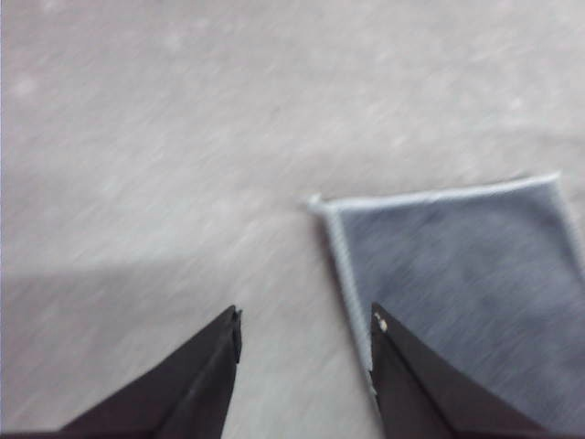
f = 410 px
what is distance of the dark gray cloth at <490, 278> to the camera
12.6 in
